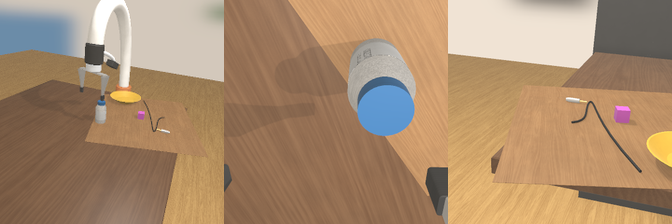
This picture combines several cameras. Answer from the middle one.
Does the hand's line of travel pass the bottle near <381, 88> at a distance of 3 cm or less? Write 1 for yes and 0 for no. 0
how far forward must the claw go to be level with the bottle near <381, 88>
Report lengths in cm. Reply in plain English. Projected onto the approach axis, the distance from the fingertips to the bottle near <381, 88> comes to 1.8 cm.
